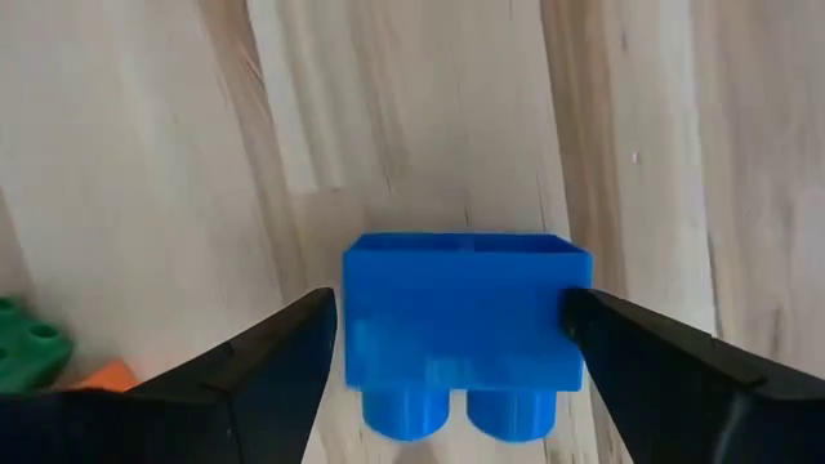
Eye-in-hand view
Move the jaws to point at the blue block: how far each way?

0.1 cm to the right, 0.5 cm down.

